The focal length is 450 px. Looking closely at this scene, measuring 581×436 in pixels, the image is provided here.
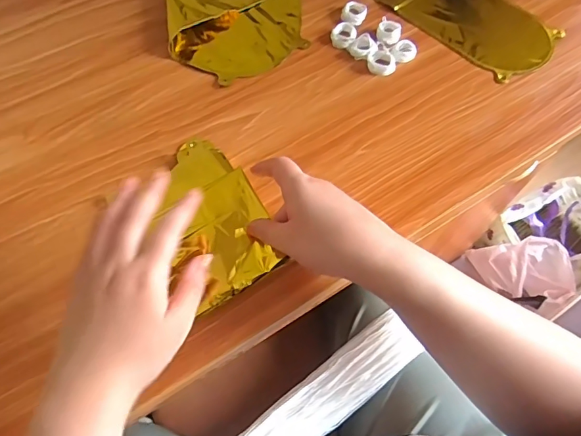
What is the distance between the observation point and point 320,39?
0.530m

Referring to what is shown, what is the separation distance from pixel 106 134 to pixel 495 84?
0.424 metres

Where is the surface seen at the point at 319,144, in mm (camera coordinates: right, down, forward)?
(29, -76, 463)

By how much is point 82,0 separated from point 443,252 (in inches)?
31.46

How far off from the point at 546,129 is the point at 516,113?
0.116 ft

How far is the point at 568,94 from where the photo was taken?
495 mm

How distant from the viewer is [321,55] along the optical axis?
517mm

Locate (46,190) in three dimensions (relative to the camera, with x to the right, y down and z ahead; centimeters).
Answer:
(-23.5, -2.7, 43.6)

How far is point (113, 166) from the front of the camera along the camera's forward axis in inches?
17.71

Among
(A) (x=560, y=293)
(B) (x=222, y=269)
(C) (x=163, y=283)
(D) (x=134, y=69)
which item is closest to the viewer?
(C) (x=163, y=283)

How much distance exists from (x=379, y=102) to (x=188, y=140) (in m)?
0.209

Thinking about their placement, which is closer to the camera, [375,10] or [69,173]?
[69,173]

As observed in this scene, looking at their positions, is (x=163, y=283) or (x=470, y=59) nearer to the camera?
(x=163, y=283)

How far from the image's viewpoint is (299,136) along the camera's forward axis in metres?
0.467

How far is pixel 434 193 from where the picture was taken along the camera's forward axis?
1.426 ft

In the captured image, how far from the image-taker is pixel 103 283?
311 mm

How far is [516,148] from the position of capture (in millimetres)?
466

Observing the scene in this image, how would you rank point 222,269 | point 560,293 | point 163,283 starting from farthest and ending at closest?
point 560,293 → point 222,269 → point 163,283

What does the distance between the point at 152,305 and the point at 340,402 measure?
0.327 metres

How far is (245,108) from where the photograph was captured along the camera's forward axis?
0.483 meters

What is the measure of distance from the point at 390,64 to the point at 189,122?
9.07 inches

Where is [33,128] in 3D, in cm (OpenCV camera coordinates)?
(-26.6, -9.3, 46.7)

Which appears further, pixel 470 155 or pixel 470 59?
pixel 470 59
